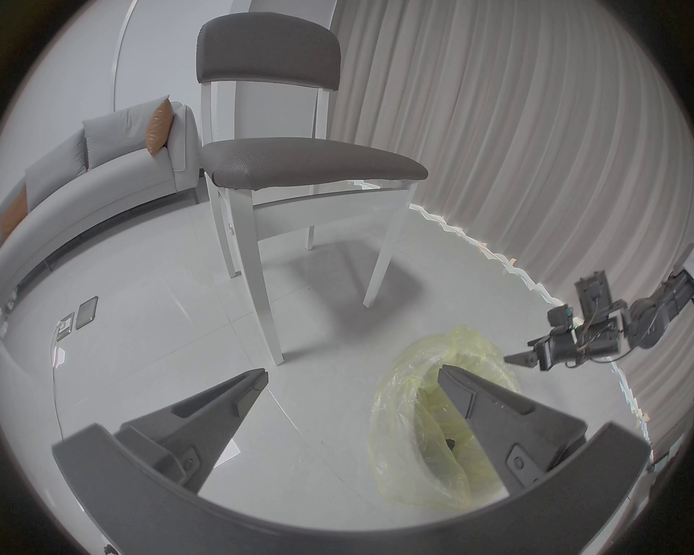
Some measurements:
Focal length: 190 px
From the viewpoint of this photo, the spot at pixel 495,186 is 94 cm away.
Seen from the camera, the spot at pixel 237,215 lies at a depth of 17 cm.
From where the picture was taken, the spot at pixel 413,360 is about 25 cm away.
Out of the spot at pixel 208,322 and the spot at pixel 452,252, closest to the camera is the spot at pixel 208,322.
